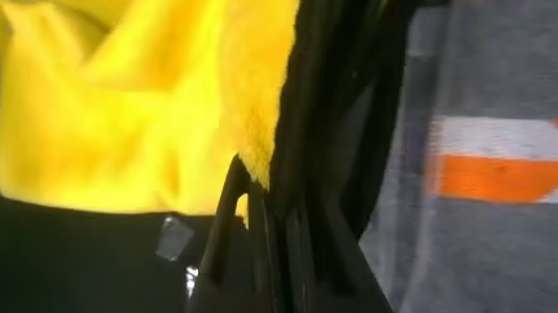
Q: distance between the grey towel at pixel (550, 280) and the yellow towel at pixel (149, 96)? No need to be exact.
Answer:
The distance is about 20 cm.
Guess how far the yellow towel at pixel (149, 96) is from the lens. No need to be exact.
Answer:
22 cm.
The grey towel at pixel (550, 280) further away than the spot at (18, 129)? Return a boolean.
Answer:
False
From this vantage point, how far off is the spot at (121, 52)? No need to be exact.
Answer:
Depth: 21 cm.
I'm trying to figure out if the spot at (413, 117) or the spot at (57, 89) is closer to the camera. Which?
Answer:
The spot at (413, 117) is closer.
